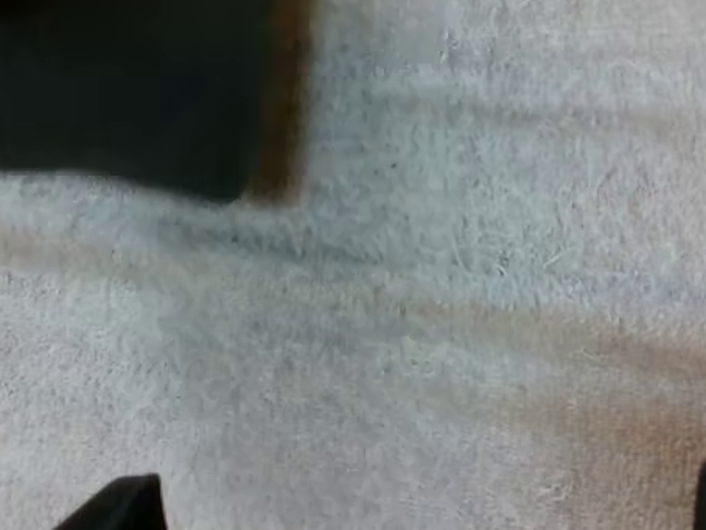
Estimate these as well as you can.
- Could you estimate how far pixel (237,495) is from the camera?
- ~33.5 centimetres.
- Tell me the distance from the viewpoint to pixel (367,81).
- ~32.8 centimetres.
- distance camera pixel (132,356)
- ~35.3 centimetres.
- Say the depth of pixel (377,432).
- ~31.9 centimetres.
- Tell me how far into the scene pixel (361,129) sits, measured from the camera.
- ~32.8 centimetres.
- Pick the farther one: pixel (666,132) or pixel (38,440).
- Pixel (38,440).
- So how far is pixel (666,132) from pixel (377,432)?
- ~13.4 centimetres.
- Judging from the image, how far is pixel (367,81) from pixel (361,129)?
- ~1.7 centimetres.
